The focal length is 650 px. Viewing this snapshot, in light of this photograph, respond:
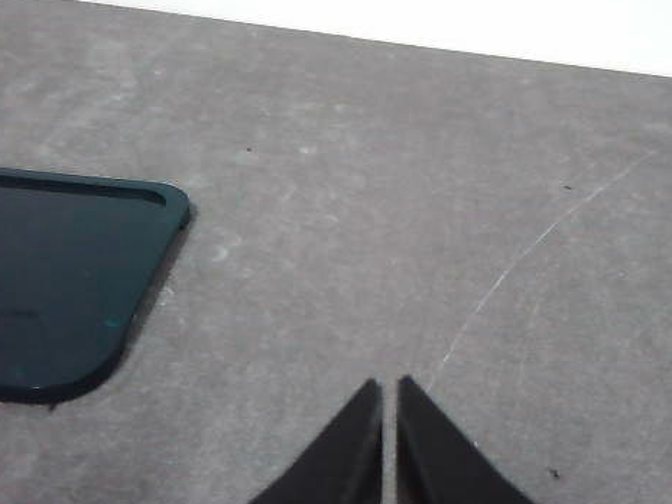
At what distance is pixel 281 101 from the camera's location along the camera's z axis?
52.0cm

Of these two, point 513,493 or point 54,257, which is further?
point 54,257

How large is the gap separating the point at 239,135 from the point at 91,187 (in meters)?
0.117

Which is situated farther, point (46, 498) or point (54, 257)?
point (54, 257)

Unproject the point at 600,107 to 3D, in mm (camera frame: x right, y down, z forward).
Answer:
(240, -131, 575)

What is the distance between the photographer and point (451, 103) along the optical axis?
55.1 centimetres

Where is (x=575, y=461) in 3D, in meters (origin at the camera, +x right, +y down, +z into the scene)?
(0.095, 0.084, 0.255)

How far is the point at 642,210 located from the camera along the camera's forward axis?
0.426 metres

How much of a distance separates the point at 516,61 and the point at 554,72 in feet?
0.136

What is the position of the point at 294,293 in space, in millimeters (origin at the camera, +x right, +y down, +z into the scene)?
(-21, 21, 327)

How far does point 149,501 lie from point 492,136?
14.71 inches

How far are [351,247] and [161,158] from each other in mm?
148

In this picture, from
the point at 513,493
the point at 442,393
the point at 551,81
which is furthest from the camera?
the point at 551,81

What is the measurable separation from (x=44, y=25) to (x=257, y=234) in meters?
0.380

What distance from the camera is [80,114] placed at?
46.8 centimetres

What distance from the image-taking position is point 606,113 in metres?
0.567

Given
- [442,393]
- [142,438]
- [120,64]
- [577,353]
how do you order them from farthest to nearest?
[120,64], [577,353], [442,393], [142,438]

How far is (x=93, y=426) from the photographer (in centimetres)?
25.4

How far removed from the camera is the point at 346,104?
1.728 ft

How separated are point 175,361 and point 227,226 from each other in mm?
107

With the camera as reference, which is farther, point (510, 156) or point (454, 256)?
point (510, 156)

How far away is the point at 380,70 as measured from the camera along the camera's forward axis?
0.602 m

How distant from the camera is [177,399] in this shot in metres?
0.267
